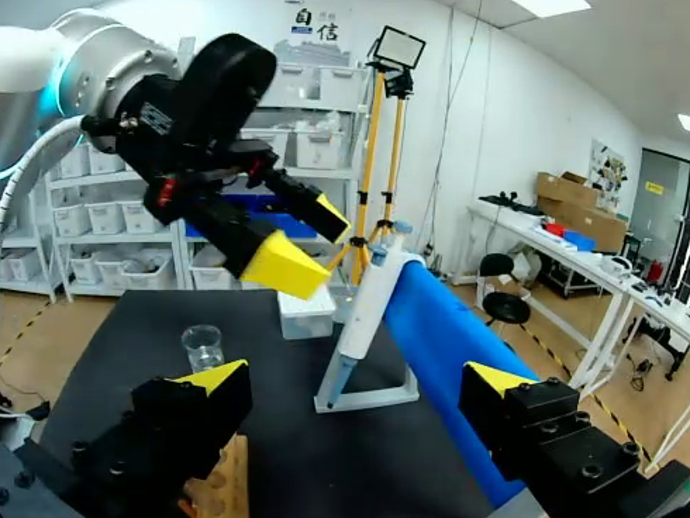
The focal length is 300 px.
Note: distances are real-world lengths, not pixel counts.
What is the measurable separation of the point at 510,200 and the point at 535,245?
0.538 metres

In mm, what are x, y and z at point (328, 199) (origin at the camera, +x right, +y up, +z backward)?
(-131, 479, -2349)

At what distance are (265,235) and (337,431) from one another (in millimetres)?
353

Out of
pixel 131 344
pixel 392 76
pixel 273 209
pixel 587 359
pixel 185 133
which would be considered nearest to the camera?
pixel 185 133

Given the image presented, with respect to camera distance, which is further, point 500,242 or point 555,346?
point 500,242

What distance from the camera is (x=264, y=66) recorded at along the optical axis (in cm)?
15.8

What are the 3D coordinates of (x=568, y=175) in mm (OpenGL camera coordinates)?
(2624, 1004, -2687)

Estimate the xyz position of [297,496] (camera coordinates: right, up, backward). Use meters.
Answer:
(-0.061, -0.284, -0.270)

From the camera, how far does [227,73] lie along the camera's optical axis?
0.437 ft

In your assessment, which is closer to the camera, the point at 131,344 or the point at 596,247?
the point at 131,344

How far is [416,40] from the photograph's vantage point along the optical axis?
130.0 centimetres

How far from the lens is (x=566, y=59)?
2.041 meters

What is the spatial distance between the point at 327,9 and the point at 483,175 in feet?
6.797

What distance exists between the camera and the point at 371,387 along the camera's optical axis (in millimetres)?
463

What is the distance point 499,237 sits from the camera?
9.165ft

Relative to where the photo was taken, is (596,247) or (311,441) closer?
(311,441)

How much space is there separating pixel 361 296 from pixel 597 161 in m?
4.470

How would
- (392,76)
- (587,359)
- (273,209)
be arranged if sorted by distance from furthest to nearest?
(273,209) > (392,76) > (587,359)

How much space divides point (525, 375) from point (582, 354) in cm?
234.9

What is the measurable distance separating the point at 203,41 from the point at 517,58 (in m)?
2.920

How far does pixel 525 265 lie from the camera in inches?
95.05

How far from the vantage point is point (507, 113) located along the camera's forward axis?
2.366 meters

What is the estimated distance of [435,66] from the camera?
2085 mm
